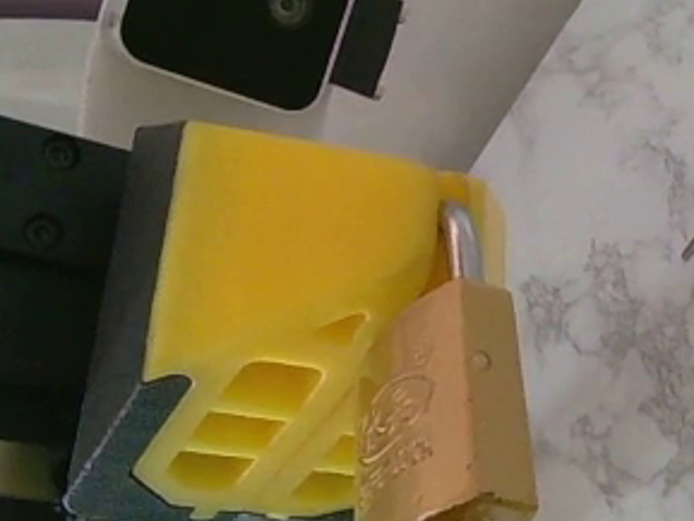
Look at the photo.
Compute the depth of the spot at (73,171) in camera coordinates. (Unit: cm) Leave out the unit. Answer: 17.0
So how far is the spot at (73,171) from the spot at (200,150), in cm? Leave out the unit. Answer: 5.7
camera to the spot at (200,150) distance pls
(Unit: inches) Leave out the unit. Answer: 4.8
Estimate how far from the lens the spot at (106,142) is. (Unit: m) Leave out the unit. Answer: 0.186
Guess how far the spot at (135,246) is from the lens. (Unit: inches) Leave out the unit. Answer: 5.3
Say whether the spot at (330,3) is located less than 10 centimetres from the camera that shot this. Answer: no
